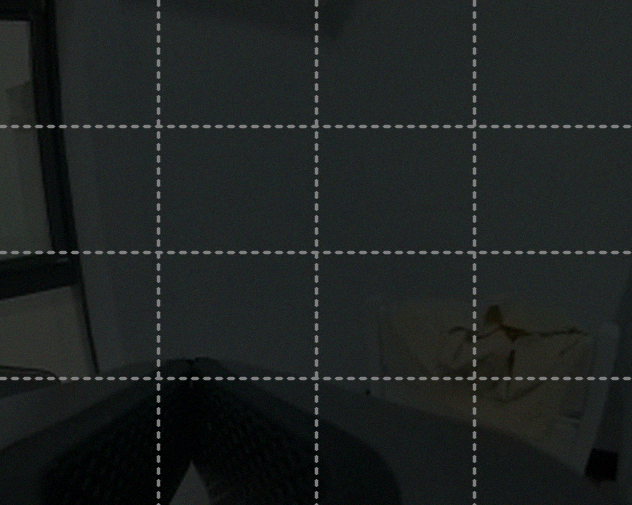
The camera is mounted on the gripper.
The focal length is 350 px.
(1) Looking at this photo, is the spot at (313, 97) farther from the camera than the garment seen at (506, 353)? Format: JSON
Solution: {"value": true}
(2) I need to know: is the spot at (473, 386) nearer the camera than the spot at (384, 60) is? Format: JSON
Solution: {"value": true}
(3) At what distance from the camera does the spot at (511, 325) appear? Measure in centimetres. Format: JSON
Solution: {"value_cm": 43.2}
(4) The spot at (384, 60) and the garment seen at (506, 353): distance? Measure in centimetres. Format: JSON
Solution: {"value_cm": 114.8}
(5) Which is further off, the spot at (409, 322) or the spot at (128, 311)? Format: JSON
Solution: {"value": "spot at (128, 311)"}
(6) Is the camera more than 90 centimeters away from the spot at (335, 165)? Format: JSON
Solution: {"value": true}
